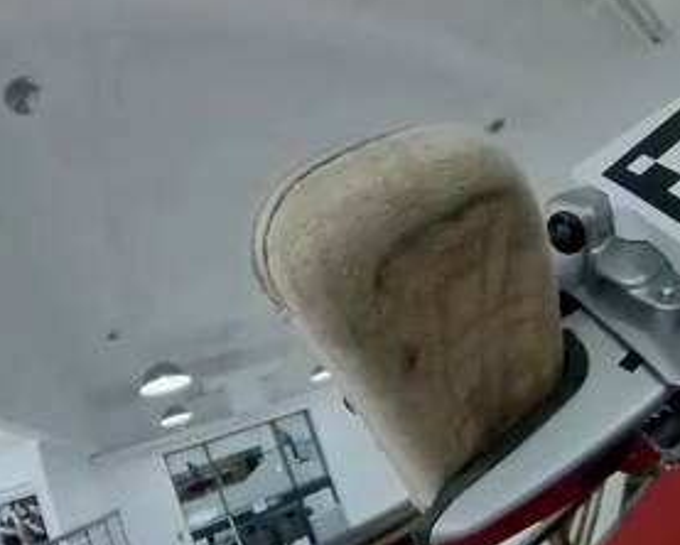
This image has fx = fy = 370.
Depth reading at the surface at (322, 77) (m)? 3.06
The surface at (364, 99) is how far from the camera (m)? 3.39
What's the straight distance from the surface at (565, 96) over to the surface at (344, 121) (m)? 2.67
Estimate how far from the lens the surface at (187, 263) is. In m, please. 4.17
